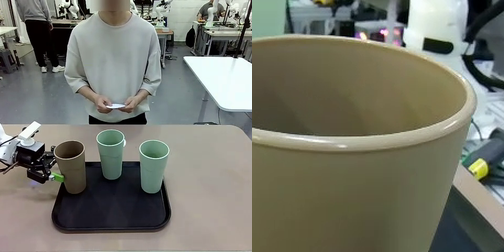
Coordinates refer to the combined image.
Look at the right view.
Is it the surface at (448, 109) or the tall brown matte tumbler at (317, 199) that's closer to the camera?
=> The tall brown matte tumbler at (317, 199).
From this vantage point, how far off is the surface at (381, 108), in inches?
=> ~5.7 in.
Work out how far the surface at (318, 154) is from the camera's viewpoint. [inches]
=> ~2.9 in.
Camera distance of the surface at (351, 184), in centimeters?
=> ~7.8 cm.
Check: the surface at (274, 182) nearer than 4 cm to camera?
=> No.
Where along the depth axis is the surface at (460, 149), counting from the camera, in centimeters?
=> ~10.2 cm.
